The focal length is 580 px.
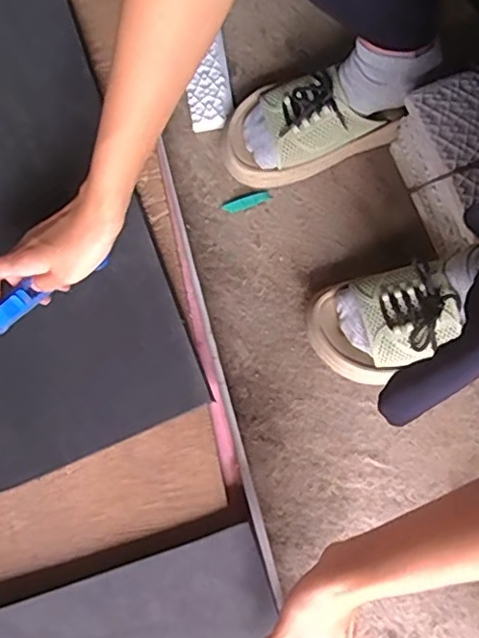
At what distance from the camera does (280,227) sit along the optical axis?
0.619 metres

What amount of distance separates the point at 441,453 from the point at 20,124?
52.3 centimetres

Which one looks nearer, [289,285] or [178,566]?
[178,566]

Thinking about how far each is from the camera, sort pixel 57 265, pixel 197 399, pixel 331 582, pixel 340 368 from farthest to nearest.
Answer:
pixel 340 368 → pixel 197 399 → pixel 57 265 → pixel 331 582

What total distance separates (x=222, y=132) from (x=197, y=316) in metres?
0.219

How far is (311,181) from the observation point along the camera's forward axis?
0.621 meters

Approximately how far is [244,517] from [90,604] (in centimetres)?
14.0

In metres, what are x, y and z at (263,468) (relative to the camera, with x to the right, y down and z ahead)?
(0.023, 0.145, 0.570)

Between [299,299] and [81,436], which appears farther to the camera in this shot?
[299,299]

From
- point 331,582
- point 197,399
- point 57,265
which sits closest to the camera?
point 331,582

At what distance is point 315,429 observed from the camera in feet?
1.891

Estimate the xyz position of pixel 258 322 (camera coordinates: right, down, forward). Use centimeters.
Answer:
(2.0, 0.3, 59.9)

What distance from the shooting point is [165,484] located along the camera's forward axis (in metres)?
0.507

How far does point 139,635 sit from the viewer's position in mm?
476

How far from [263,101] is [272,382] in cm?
29.0

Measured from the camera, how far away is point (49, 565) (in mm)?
502

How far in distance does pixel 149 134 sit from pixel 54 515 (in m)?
0.330

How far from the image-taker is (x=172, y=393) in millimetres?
503

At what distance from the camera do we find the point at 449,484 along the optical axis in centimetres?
56.5

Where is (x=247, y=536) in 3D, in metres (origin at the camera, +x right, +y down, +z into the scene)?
(0.007, 0.176, 0.480)

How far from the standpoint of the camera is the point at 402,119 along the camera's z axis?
0.583 meters

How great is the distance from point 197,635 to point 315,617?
12.7cm

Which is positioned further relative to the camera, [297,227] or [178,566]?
[297,227]
